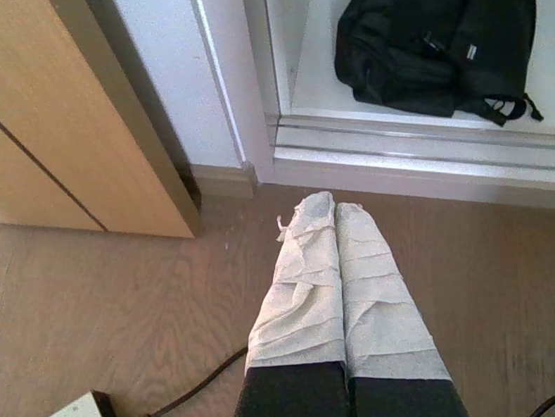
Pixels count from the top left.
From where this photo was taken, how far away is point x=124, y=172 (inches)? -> 23.2
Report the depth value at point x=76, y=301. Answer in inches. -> 30.1
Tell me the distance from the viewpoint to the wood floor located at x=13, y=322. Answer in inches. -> 29.9
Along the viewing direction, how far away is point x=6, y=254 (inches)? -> 32.1
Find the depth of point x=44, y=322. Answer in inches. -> 29.6
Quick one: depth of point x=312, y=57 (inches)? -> 33.9
